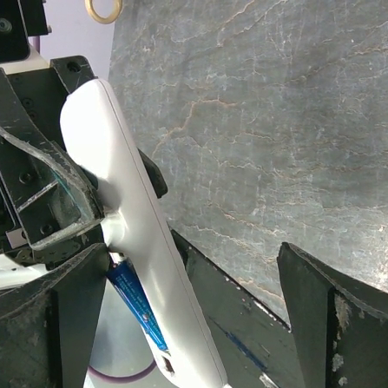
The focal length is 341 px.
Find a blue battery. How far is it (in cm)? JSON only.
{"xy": [134, 299], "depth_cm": 14.3}
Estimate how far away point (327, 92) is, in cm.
28.3
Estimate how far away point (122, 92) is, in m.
0.579
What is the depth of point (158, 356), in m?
0.158
